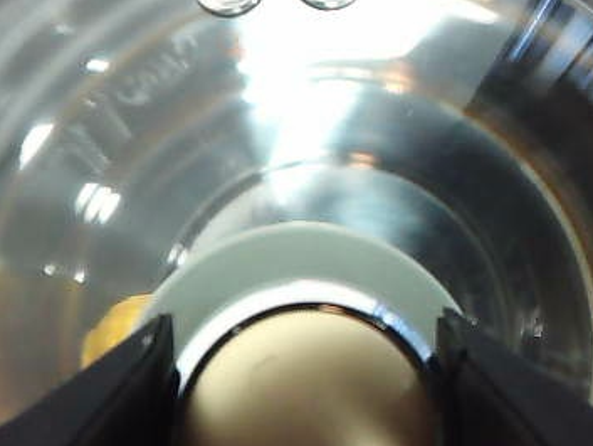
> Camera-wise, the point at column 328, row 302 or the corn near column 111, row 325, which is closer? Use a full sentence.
When the point at column 328, row 302 and the corn near column 111, row 325 are compared by distance to the camera, the closer is the point at column 328, row 302.
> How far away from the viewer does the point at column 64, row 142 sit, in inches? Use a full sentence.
Seen from the camera, the point at column 64, row 142 lies at a depth of 7.4 inches.
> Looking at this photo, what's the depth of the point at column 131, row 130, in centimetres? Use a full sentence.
Relative to the camera, the point at column 131, row 130 sits at a depth of 19.5 centimetres.
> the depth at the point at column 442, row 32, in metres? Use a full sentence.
The point at column 442, row 32 appears at a camera distance of 0.191 metres.
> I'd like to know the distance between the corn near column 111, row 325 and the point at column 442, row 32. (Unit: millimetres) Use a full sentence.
As the crow flies, the corn near column 111, row 325 to the point at column 442, row 32 is 115 millimetres.
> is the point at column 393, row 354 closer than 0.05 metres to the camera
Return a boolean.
false
